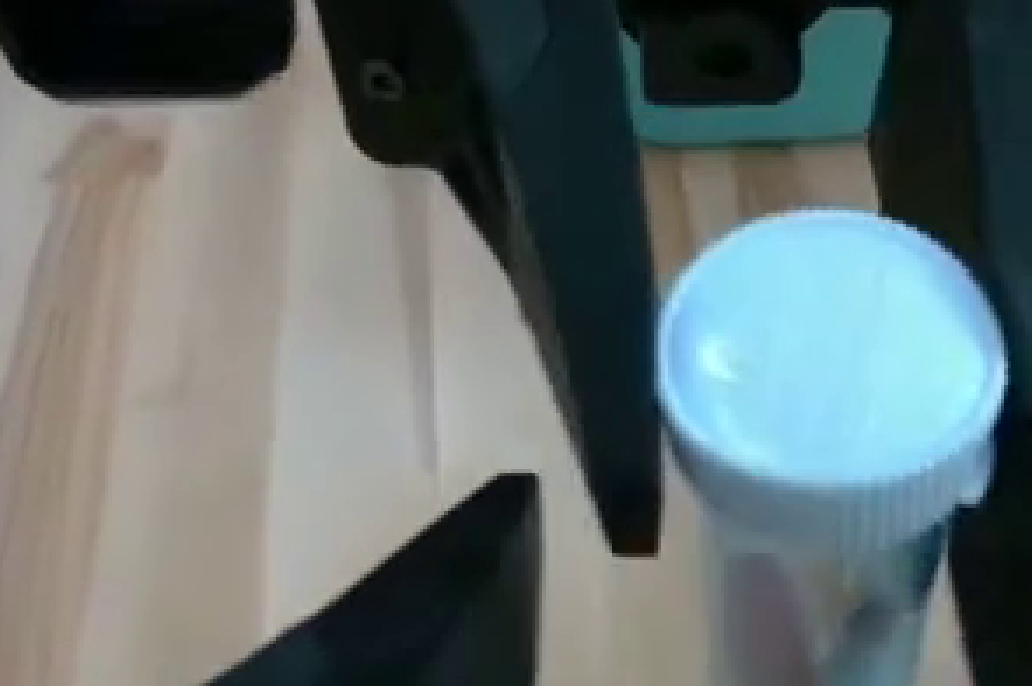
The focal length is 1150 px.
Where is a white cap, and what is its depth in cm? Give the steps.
Location: (827, 344)
Endpoints: (659, 381), (1005, 381)
Apparent size = 1005 - 659 = 346 px
True size ≈ 2.5 cm
Distance = focal length * true size / apparent size = 1150 * 2.5 / 346 = 8.3 cm
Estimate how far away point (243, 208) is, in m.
0.381
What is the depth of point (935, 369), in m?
0.083
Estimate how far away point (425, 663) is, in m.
0.070
